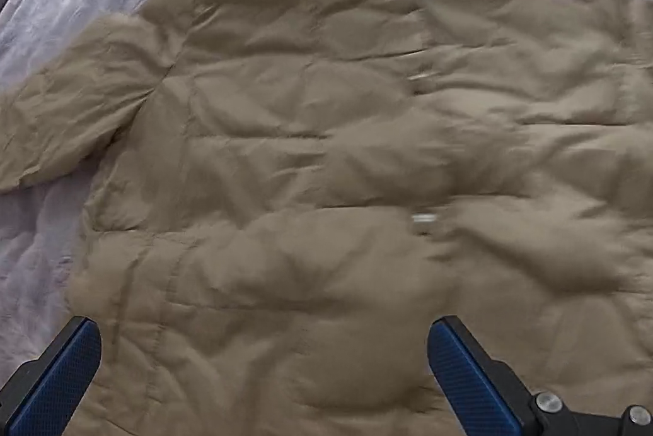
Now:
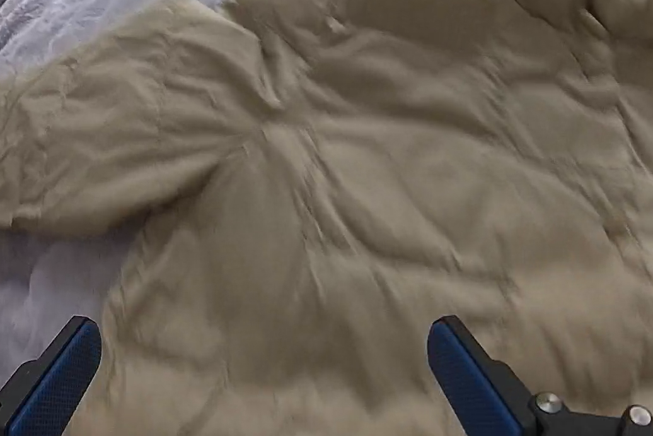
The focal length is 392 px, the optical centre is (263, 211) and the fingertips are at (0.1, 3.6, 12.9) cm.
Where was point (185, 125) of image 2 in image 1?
[119, 89]
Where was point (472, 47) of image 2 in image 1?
out of view
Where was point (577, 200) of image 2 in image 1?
[378, 77]
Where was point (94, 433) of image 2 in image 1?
[80, 288]
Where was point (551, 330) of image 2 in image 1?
[355, 156]
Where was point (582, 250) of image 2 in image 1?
[384, 106]
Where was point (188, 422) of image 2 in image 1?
[133, 260]
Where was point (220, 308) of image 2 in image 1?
[148, 189]
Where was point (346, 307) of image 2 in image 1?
[214, 165]
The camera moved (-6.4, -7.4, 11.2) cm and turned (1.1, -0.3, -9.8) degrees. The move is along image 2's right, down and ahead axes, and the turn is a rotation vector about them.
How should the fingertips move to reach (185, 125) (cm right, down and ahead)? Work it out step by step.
Match in image 1: (119, 89)
Lens distortion: too large to triangulate
Depth by eye ≈ 21.0 cm
Right of the camera ≈ -4.3 cm
Down from the camera ≈ -4.8 cm
Offset = (right, down, depth) − fingertips = (-4.3, -4.8, 21.0) − (0.1, 3.6, 12.9) = (-4.4, -8.4, 8.1) cm
Would the fingertips close on that exact spot? no
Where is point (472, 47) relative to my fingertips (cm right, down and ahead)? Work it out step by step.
Match in image 1: out of view, so can't triangulate
Depth by eye ≈ 18.0 cm
Right of the camera ≈ 11.6 cm
Down from the camera ≈ -9.1 cm
Offset = (right, down, depth) − fingertips = (11.6, -9.1, 18.0) − (0.1, 3.6, 12.9) = (11.5, -12.7, 5.1) cm
Would the fingertips close on that exact spot? no
